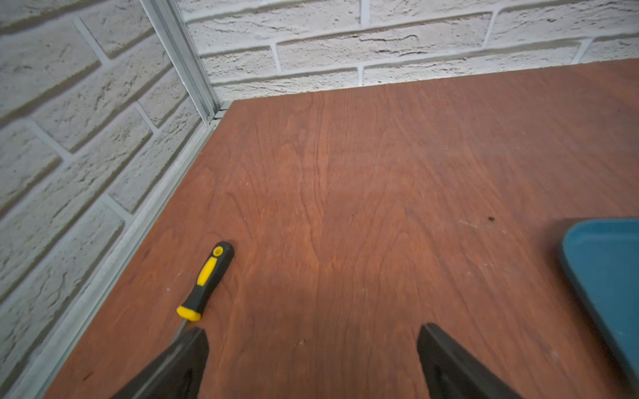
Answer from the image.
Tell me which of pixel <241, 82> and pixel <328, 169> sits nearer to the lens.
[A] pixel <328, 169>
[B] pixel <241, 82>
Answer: A
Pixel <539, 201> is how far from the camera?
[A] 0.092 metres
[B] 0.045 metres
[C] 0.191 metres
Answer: C
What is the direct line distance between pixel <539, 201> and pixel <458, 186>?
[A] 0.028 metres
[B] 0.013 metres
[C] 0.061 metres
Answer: C
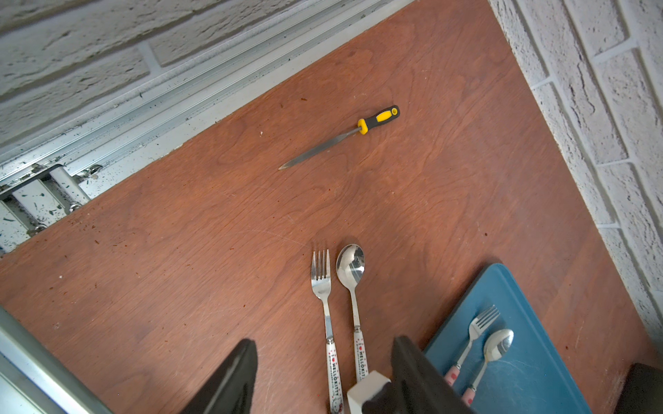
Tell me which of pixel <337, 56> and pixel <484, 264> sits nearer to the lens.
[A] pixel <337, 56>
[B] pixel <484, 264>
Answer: A
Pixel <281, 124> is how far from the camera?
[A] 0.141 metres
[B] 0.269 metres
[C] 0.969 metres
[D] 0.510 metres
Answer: B
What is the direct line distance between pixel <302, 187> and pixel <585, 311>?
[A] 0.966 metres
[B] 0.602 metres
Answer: B
